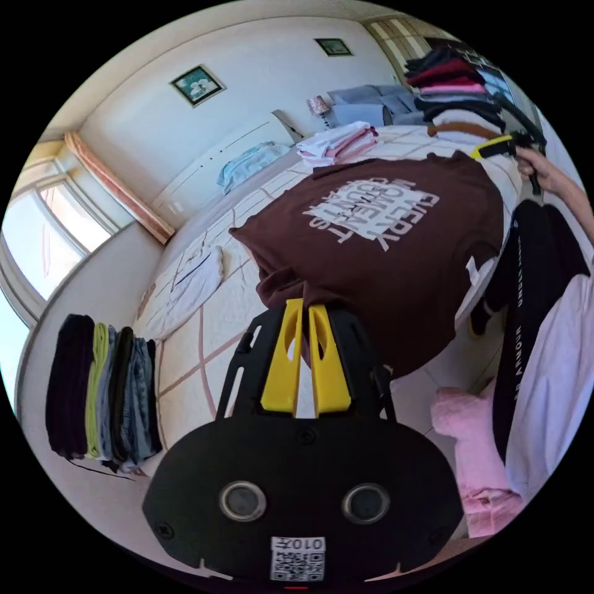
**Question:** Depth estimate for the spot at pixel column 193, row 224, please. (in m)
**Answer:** approx. 1.38m

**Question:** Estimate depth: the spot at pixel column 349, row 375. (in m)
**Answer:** approx. 0.07m

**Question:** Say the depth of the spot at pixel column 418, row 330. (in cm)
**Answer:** approx. 20cm

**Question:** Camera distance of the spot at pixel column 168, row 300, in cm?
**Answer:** approx. 54cm

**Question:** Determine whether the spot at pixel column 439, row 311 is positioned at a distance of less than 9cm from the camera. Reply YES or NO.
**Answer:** NO

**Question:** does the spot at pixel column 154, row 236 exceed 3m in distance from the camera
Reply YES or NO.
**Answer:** NO

